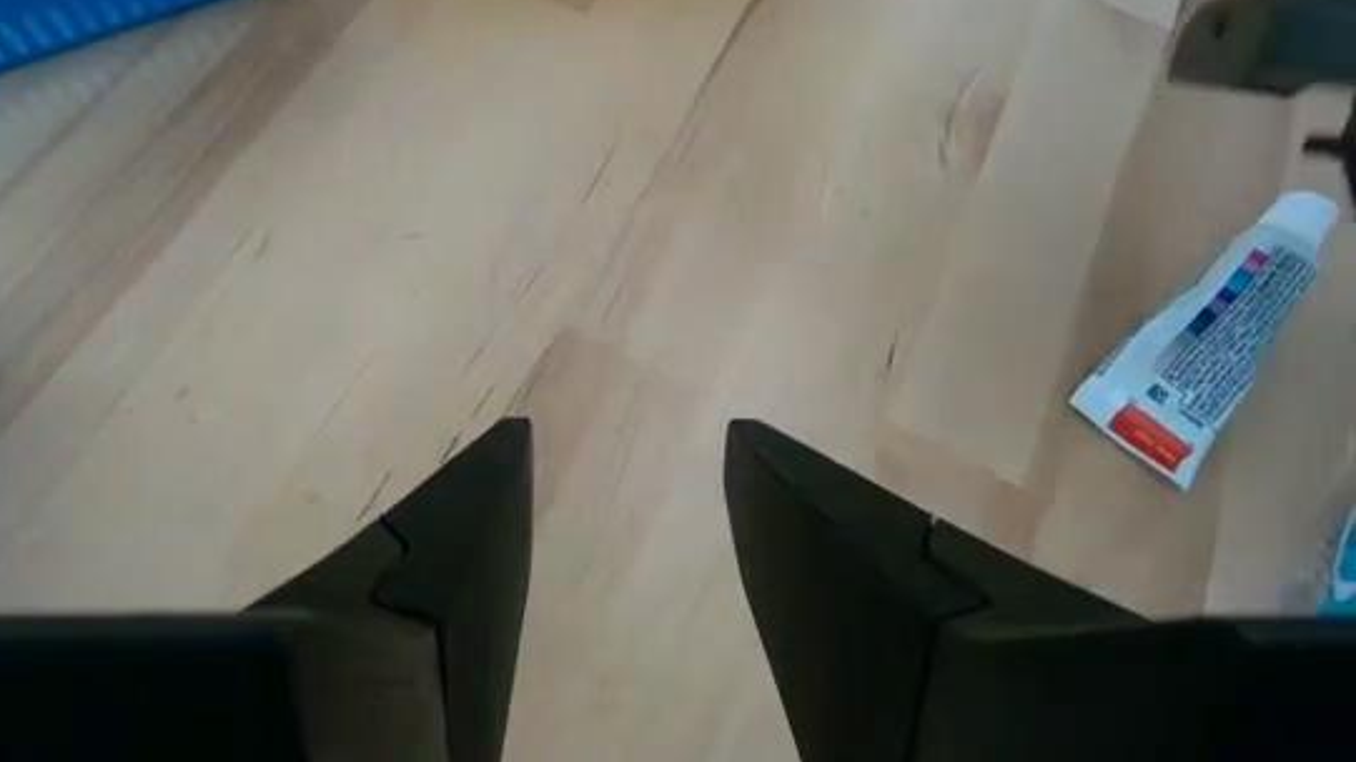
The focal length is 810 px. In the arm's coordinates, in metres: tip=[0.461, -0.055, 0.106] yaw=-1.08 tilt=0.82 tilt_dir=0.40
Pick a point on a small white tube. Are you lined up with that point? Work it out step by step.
Small white tube: pixel (1164, 392)
Going straight down, the gripper lands at: (559, 585)
Error right in the picture ≈ 0.171 m
Error up in the picture ≈ 0.053 m
Picture right, in the arm's axes = (cos(yaw), sin(yaw)) = (cos(-1.08), sin(-1.08)) = (0.471, -0.882)
Picture up, in the arm's axes = (-sin(yaw), cos(yaw)) = (0.882, 0.471)
Move = error right · picture right + error up · picture up = 0.171 · (0.471, -0.882) + 0.053 · (0.882, 0.471) = (0.127, -0.126) m
Target = tip + move = (0.461, -0.055) + (0.127, -0.126) = (0.588, -0.181) m
Distance to move = √(0.127² + (-0.126)²) = 0.179 m
Lined up (within 0.02 m)? 0.179 ≥ 0.02, so no
